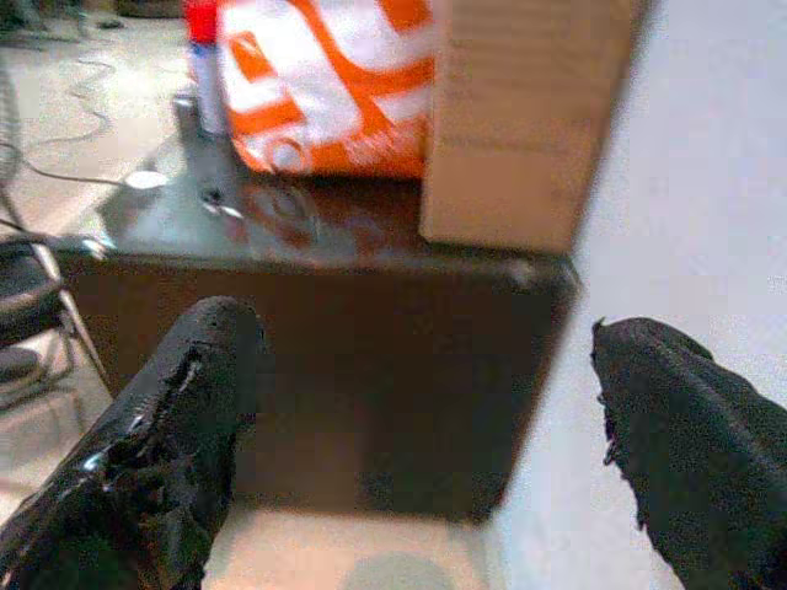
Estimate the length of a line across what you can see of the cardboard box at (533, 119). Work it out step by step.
Real size ≈ 16.7 cm
Endpoints: (434, 110), (608, 127)
Size in pixels = √((608 - 434)² + (127 - 110)²) = 175 px
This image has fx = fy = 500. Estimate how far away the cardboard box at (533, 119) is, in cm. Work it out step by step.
Distance = focal length · real size / size in pixels = 500 · 16.7 / 175 = 47.7 cm
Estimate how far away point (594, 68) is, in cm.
44.0
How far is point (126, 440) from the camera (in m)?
0.060
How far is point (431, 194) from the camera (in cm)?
52.8
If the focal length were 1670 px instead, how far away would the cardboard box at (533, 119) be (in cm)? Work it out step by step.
Distance = focal length · real size / size in pixels = 1670 · 16.7 / 175 = 159.4 cm
